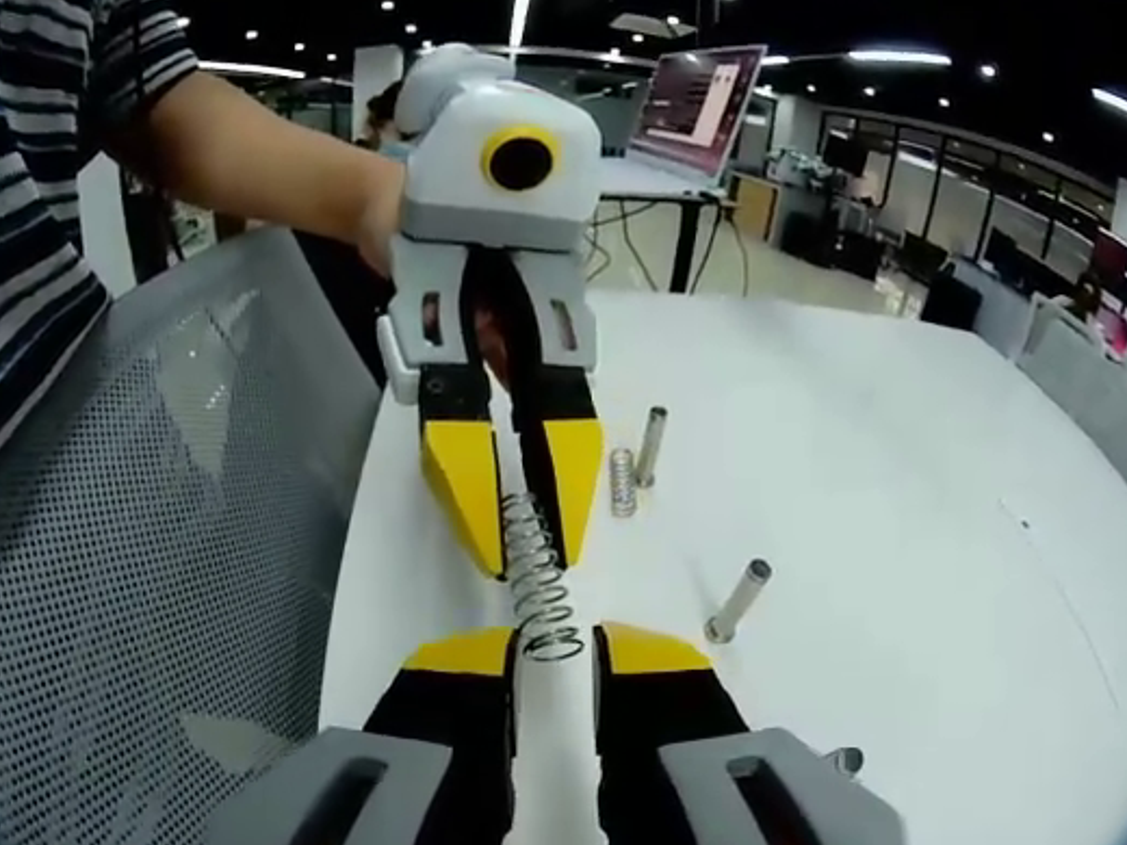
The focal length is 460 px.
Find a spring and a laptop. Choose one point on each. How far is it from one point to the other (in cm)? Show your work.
Spring: pixel (534, 566), depth ≈ 12.6 cm
Laptop: pixel (683, 141), depth ≈ 60.9 cm
Difference in the image plane ≈ 55.3 cm
Depth difference = 60.9 - 12.6 = 48.3 cm
Distance = √(difference in the image plane² + depth difference²) = √(55.3² + 48.3²) = 73.4 cm
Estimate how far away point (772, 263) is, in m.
4.181
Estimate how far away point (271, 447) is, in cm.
25.1
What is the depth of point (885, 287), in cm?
413.5
